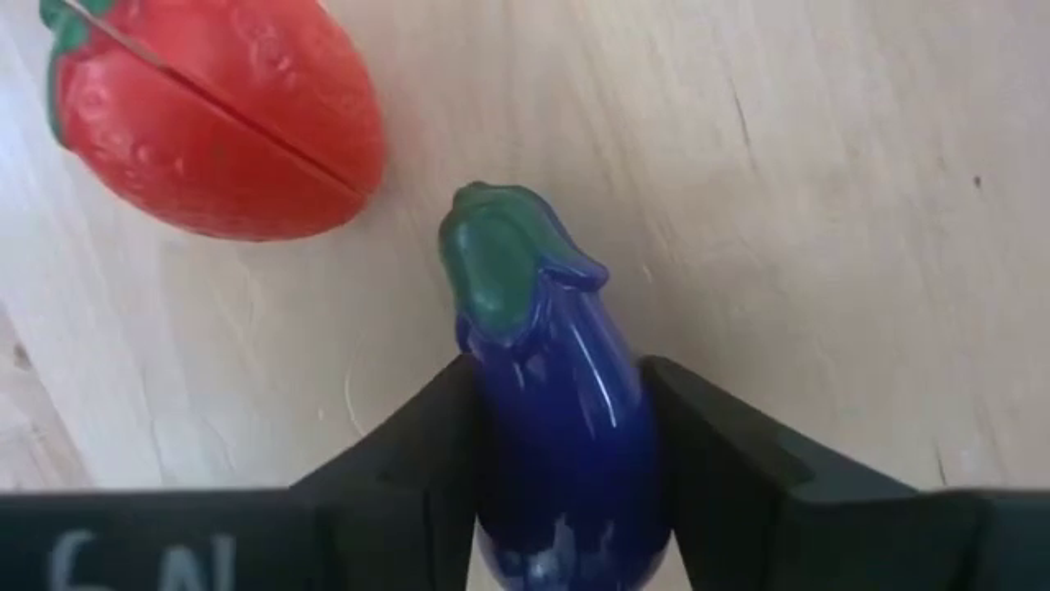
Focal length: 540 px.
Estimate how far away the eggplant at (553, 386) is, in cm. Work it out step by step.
True size ~ 2.3 cm
Opposite edges: (486, 396), (639, 374)
Size in the image = sqrt((639 - 486)**2 + (396 - 374)**2) = 155 px
Distance = focal length * true size / size in the image = 540 * 2.3 / 155 = 8.0 cm
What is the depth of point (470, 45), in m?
0.088
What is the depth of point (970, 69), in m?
0.081
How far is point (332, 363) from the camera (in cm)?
10.0
